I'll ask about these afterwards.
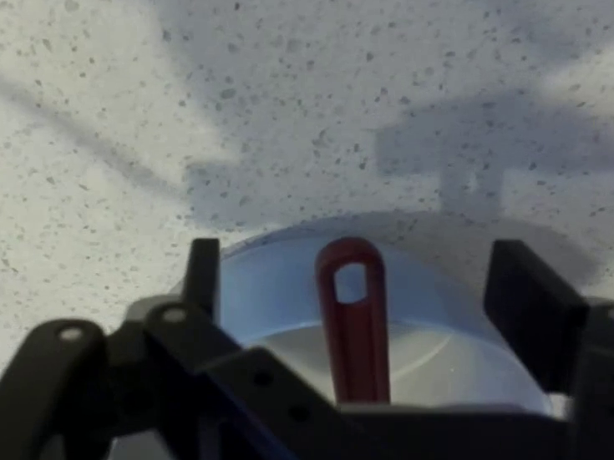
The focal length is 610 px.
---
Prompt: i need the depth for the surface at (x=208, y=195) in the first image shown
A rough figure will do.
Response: Approximately 24 centimeters.

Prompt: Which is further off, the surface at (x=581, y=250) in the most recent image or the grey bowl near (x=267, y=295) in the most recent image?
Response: The surface at (x=581, y=250) in the most recent image sits farther back.

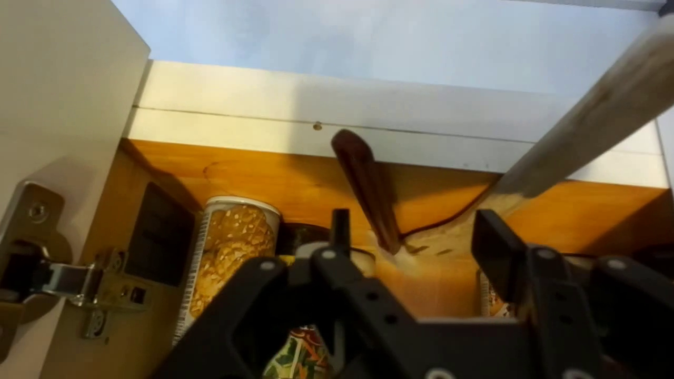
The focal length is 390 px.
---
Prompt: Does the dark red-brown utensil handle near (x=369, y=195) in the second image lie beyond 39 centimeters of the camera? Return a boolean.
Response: False

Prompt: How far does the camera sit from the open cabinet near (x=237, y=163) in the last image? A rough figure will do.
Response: About 21 centimeters.

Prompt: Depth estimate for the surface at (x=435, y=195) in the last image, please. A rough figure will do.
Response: Approximately 22 centimeters.

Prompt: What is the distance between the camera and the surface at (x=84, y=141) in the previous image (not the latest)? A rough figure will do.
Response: Depth: 21 centimeters.

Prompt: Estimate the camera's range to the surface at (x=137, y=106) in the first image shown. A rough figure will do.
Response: Around 21 centimeters.

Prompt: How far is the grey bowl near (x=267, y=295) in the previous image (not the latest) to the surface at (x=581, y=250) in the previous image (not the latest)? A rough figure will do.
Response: Just about 16 centimeters.

